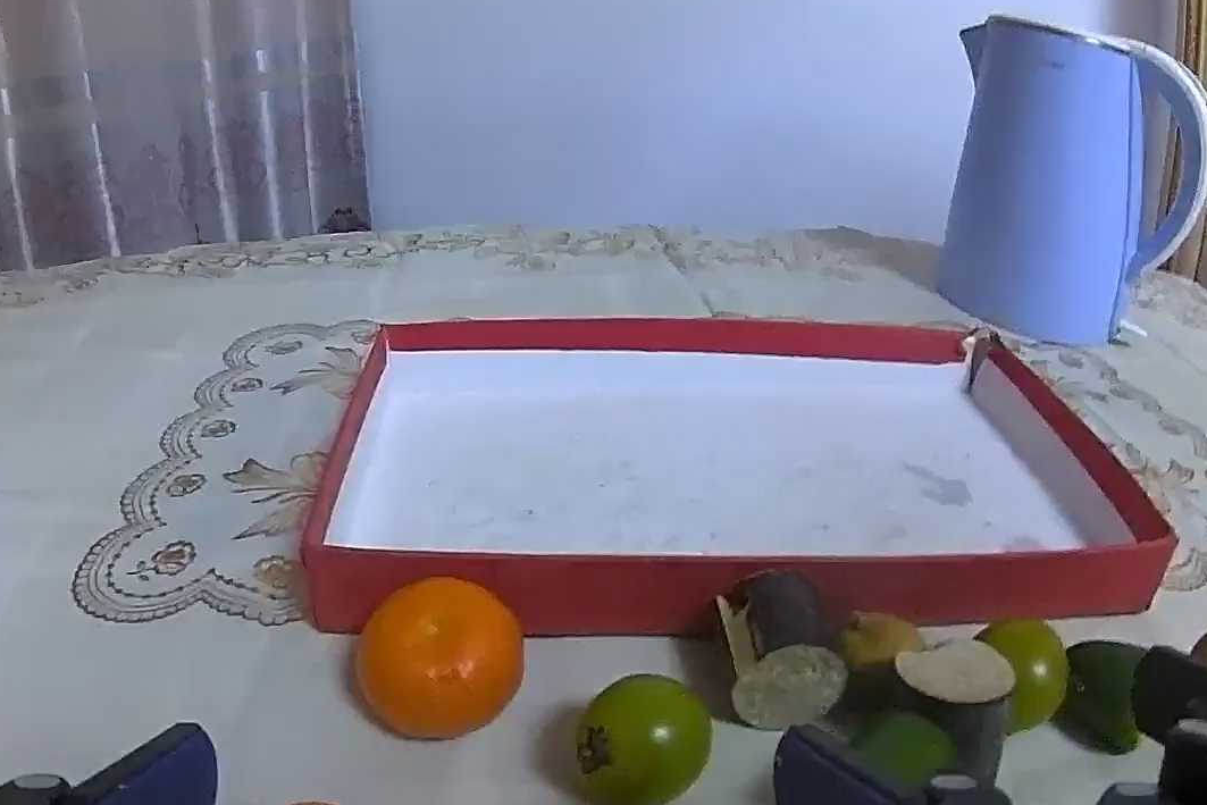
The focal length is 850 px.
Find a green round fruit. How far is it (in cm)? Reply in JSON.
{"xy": [644, 730], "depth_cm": 19.4}
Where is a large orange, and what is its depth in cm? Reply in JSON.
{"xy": [442, 654], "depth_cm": 21.7}
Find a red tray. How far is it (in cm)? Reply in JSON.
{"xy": [606, 475], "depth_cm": 34.2}
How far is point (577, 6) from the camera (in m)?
1.065
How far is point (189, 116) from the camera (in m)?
1.044
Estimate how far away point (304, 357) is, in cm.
46.1
